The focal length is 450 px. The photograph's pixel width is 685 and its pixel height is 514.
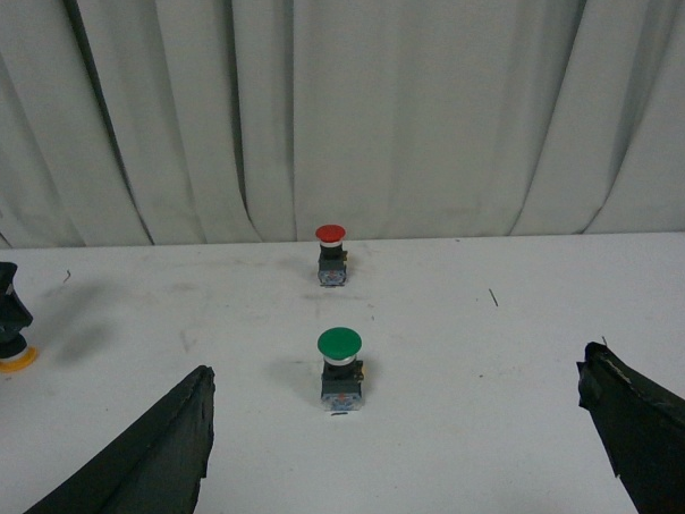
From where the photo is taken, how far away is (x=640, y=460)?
0.082 metres

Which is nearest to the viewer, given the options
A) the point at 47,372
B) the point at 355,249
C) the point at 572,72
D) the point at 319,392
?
the point at 319,392

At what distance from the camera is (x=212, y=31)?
20.72 inches

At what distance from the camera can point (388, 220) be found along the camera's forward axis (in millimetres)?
687

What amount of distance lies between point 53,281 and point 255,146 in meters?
0.346

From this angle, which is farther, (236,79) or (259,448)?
(236,79)

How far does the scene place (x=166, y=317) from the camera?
55.8cm

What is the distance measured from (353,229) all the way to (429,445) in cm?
37.7

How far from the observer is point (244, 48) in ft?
1.764

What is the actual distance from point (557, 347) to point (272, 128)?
43.7cm

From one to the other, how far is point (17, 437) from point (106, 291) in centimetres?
23.8

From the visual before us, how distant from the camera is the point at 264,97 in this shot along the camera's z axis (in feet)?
1.879

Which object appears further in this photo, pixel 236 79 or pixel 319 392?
pixel 236 79

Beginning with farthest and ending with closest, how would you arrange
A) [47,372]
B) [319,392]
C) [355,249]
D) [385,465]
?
1. [355,249]
2. [47,372]
3. [319,392]
4. [385,465]

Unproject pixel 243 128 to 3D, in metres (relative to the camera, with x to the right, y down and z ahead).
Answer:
(-0.130, -0.168, 0.597)

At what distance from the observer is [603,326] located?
0.519 meters

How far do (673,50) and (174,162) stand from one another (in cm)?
64.2

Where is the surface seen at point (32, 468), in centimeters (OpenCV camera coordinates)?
(-26.5, 18.0, 37.9)

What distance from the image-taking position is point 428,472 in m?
0.363

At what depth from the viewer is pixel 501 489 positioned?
0.349 meters

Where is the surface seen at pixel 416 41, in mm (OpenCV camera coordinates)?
(88, -255, 536)

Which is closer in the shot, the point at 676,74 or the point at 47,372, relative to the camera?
the point at 47,372

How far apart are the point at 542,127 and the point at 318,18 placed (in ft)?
1.055
